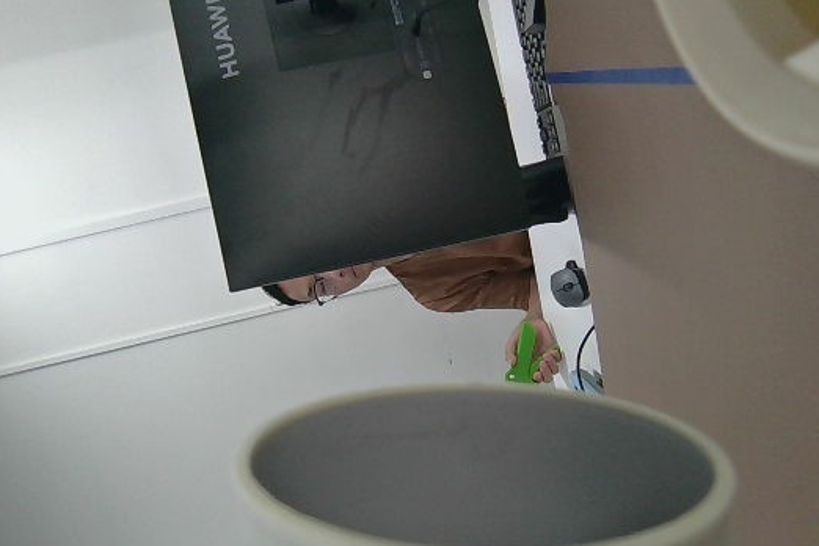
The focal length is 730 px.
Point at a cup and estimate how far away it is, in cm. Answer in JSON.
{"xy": [460, 537], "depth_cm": 15.6}
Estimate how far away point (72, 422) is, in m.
2.715
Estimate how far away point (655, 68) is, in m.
0.451
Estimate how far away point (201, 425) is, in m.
2.762
